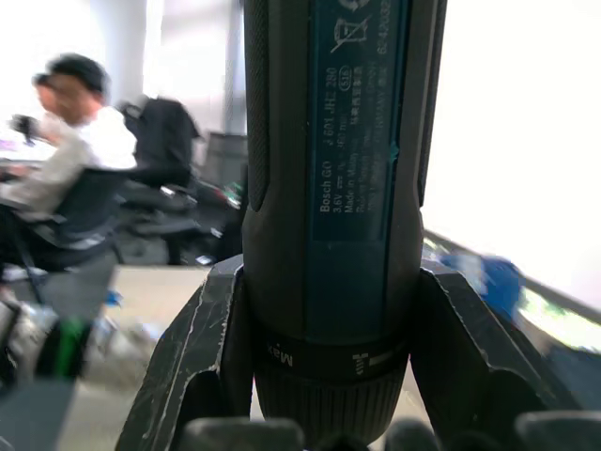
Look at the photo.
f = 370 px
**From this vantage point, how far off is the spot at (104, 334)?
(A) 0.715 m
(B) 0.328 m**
(B) 0.328 m

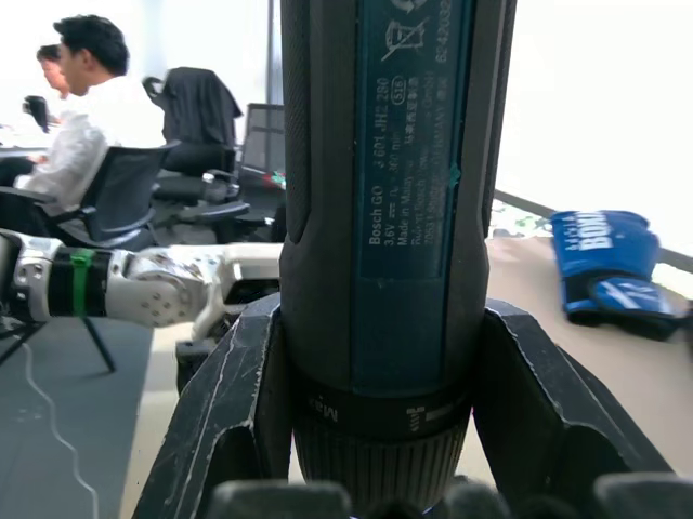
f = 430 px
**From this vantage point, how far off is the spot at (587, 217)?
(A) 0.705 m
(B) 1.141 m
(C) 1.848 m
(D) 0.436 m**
(A) 0.705 m

